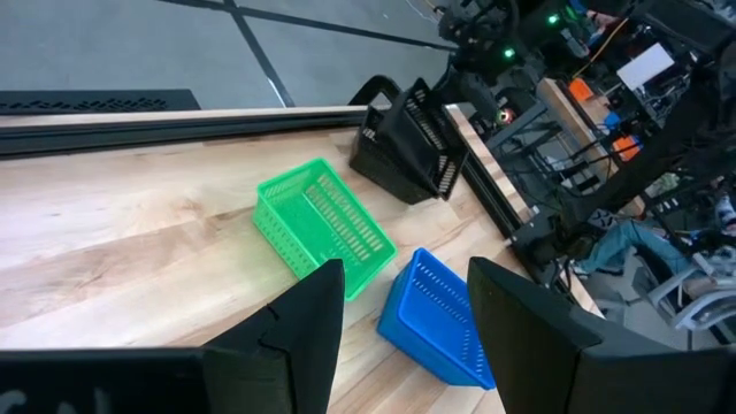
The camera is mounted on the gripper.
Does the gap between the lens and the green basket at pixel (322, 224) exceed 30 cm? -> Yes.
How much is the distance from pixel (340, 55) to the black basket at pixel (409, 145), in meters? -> 2.092 m.
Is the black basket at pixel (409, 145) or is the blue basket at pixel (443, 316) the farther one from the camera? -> The black basket.
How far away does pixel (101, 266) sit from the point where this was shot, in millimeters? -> 312 mm.
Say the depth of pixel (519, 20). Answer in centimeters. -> 44.6 cm.
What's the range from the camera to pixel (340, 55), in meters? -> 2.470 m.
